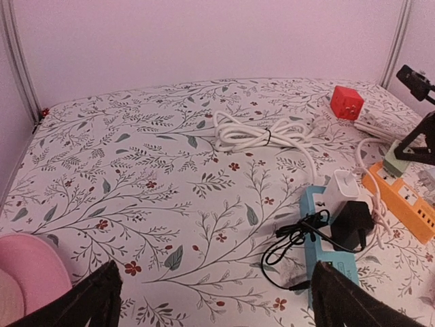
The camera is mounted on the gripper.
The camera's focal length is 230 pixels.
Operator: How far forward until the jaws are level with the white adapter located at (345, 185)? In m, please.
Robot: ~0.138 m
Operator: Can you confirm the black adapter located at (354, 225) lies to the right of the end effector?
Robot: Yes
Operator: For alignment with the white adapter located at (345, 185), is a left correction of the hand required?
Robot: No
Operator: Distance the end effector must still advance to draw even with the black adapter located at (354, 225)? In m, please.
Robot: ~0.083 m
